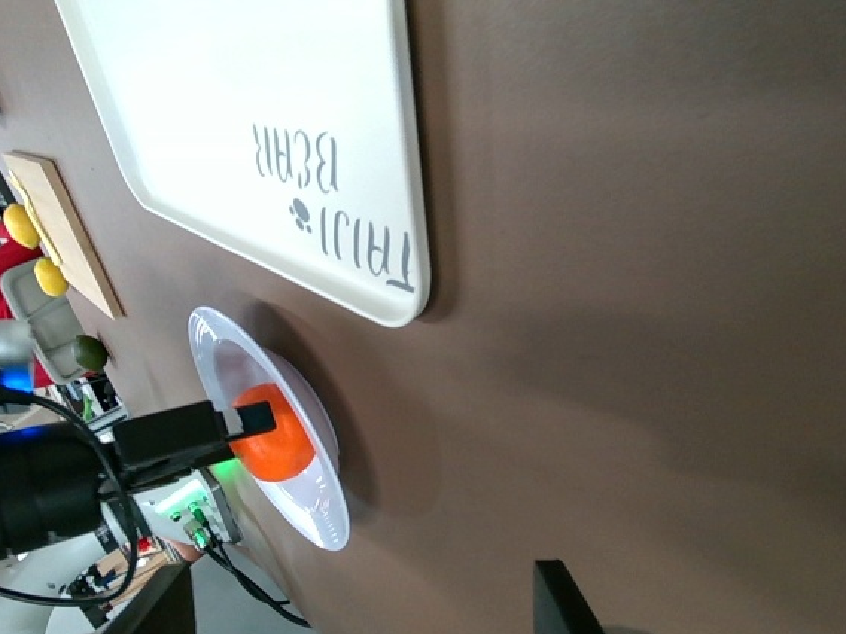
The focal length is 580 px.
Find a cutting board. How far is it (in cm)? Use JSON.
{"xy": [36, 171], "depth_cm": 80.8}
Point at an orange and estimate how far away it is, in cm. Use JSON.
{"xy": [274, 454], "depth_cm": 41.3}
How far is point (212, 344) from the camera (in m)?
0.470
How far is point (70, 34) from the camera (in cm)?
43.4
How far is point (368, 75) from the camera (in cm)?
22.5
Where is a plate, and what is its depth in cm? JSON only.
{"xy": [231, 363], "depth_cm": 48.7}
